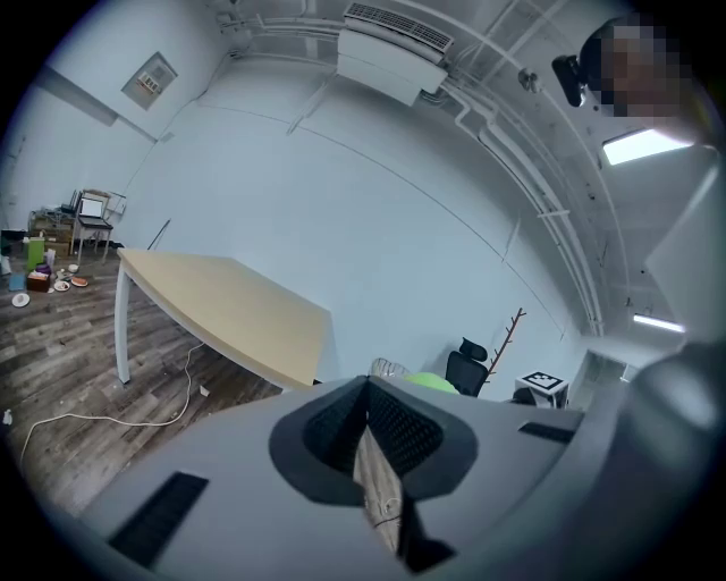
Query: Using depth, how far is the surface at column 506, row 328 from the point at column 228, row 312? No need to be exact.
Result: 2.5m
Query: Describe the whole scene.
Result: A wide, fisheye view shows a room with pale walls, exposed ceiling pipes and a wood-look floor. A table stands near the wall, with a chair and assorted items on the floor to the left and a black office chair and a coat-stand-like pole to the right. Part of the gripper fills the bottom of the view.
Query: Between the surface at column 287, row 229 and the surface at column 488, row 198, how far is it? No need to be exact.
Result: 2.0m
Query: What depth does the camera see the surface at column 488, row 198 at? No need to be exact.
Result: 1.5m
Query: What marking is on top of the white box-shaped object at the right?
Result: A black-and-white square marker pattern
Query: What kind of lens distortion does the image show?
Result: Strong fisheye distortion
